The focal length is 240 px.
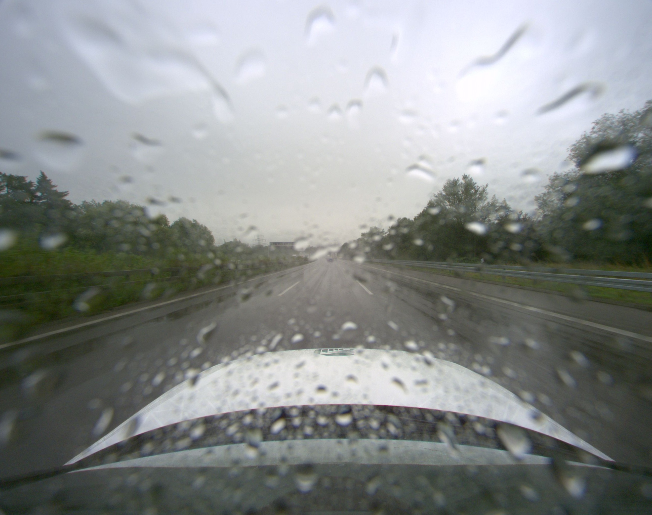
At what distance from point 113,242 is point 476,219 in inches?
2514

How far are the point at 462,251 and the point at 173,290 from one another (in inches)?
1444

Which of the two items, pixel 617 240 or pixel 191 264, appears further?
pixel 617 240

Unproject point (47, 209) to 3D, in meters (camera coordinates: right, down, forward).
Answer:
(-49.89, -8.04, 42.94)

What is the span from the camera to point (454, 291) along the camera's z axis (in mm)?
10110

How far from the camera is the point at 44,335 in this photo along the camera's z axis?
5097mm

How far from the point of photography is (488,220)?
3205 centimetres

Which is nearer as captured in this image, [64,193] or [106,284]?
[106,284]

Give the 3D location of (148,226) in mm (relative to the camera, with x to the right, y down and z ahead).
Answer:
(-35935, -5646, 48026)

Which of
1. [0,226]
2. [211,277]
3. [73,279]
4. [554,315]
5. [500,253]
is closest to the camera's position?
[554,315]

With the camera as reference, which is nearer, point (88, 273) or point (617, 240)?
point (88, 273)

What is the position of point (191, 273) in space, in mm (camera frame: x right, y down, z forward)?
(-7588, 942, 13302)

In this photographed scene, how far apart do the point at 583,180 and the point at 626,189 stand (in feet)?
21.4

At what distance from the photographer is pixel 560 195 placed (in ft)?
70.8

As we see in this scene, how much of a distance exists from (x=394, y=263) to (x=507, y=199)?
1684 centimetres

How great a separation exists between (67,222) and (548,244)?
68726 millimetres

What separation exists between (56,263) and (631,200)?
90.1ft

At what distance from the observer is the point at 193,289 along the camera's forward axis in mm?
12546

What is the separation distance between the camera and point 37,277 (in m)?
6.30

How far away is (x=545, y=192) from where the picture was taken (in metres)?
22.5

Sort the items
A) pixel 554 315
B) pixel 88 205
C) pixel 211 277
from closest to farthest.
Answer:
pixel 554 315 → pixel 211 277 → pixel 88 205

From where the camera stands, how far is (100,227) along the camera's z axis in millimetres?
45787

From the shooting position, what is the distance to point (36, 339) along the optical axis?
493 centimetres
